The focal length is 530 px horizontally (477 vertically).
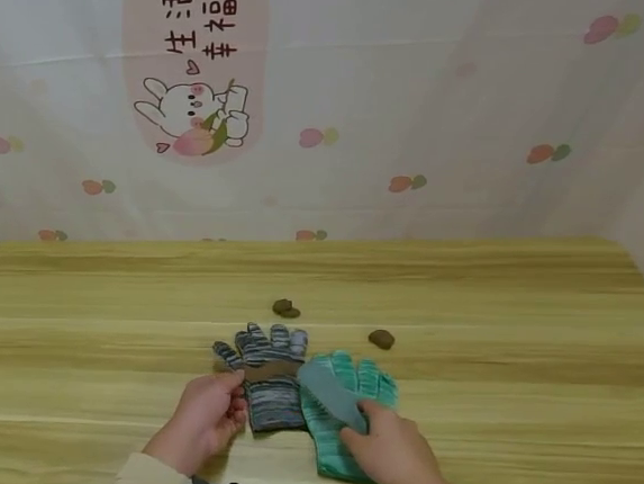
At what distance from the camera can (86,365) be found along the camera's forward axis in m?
0.657

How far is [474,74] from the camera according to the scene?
27.84 inches

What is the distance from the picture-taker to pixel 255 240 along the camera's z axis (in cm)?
86.8

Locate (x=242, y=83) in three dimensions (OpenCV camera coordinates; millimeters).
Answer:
(-95, -215, 651)

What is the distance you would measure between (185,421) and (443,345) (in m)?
0.392

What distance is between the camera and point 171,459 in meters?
0.475

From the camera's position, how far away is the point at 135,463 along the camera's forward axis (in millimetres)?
464

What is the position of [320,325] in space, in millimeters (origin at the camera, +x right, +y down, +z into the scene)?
(-3, 129, 767)

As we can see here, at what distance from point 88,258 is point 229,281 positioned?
0.236 metres

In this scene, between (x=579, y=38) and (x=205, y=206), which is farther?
(x=205, y=206)

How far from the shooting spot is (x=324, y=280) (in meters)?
0.830

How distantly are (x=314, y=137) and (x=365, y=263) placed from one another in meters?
0.242

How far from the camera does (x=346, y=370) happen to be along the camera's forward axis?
70.9 cm

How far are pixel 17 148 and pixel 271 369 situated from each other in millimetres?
481

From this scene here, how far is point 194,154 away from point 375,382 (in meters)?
0.406

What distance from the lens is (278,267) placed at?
0.837 metres

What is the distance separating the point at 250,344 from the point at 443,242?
1.255 feet

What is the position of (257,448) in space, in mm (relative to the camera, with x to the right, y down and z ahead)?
(-74, 268, 619)

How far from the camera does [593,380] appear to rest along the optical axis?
2.517ft

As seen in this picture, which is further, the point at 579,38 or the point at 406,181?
the point at 406,181
